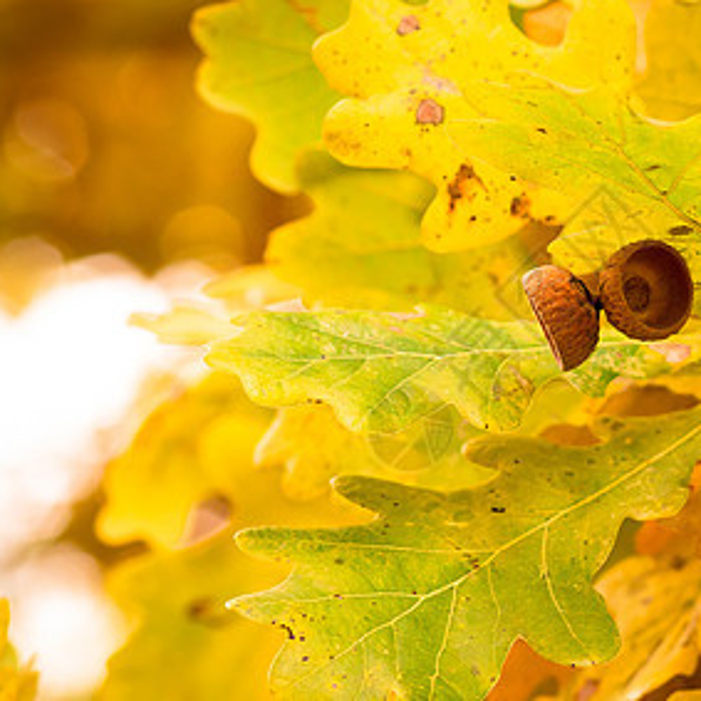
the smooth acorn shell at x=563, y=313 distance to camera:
32 centimetres.
